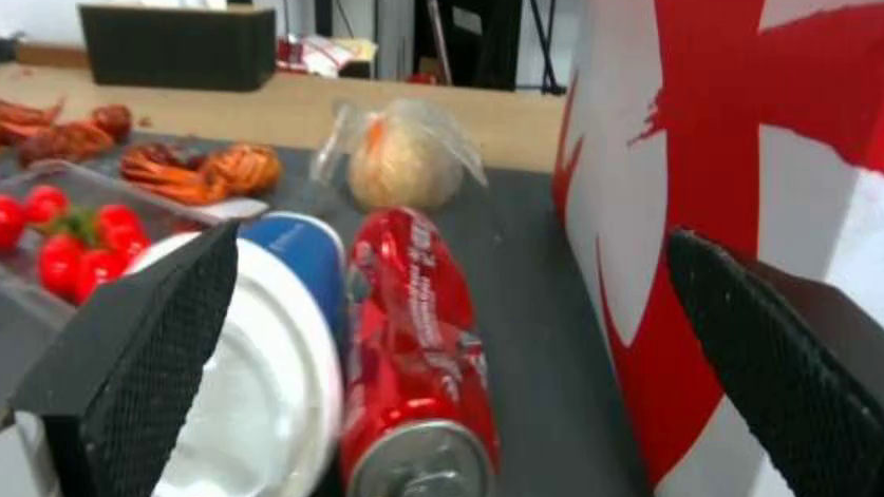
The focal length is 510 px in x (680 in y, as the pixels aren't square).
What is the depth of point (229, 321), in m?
0.17
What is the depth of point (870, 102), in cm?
11.5
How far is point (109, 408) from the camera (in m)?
0.07
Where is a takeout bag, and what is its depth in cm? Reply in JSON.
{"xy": [740, 84], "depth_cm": 15.3}
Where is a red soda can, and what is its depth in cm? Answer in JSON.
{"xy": [420, 443], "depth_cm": 17.2}
